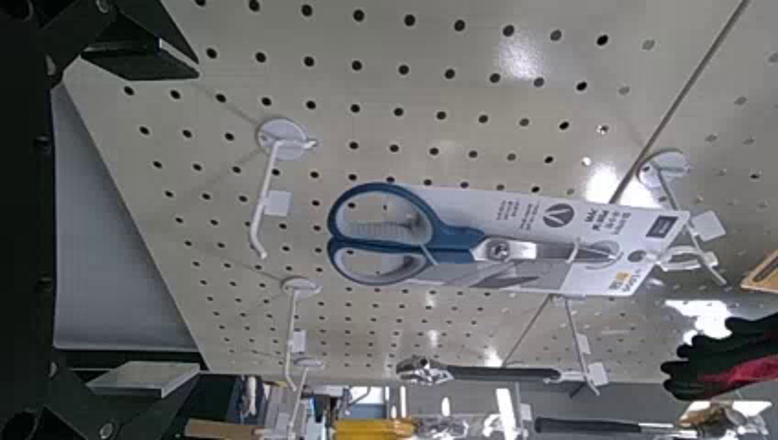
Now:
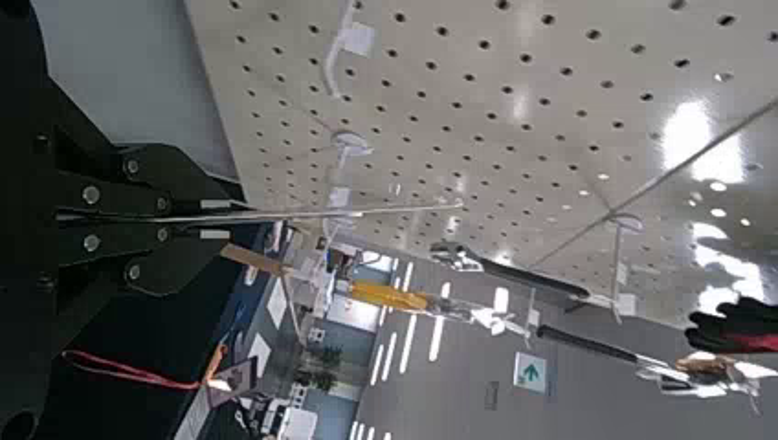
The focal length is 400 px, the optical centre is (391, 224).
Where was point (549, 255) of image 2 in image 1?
[518, 344]
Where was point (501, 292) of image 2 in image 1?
[502, 393]
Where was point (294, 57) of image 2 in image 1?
[230, 224]
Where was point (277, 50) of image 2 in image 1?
[214, 222]
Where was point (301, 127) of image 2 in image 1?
[250, 283]
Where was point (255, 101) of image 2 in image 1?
[201, 270]
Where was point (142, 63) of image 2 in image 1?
[86, 259]
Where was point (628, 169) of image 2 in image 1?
hidden
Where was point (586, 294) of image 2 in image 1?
[557, 374]
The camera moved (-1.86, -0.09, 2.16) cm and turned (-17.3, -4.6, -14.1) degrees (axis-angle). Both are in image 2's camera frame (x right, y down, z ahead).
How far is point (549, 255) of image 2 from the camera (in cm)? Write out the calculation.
Match in image 1: (518, 344)
Lens distortion: small
Without the rotation = (518, 344) rotated by (17.3, 4.6, 14.1) degrees = (528, 252)
Parallax in x = 528 - 549 = -21 px
Pixels from centre = 528 - 391 = 137 px
Depth = (focal length * move right - pixels from centre * move ahead) / parallax = (400 * (-1.86) - 137 * 2.16) / (-21) = (-744 - 295.92) / (-21) = -1039.92 / (-21) = 49.5 cm
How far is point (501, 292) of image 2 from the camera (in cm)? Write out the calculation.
Match in image 1: (502, 393)
Lens distortion: small
Without the rotation = (502, 393) rotated by (17.3, 4.6, 14.1) degrees = (498, 290)
Parallax in x = 498 - 501 = -3 px, too small to triangulate
Estimated depth ≈ 375.9 cm
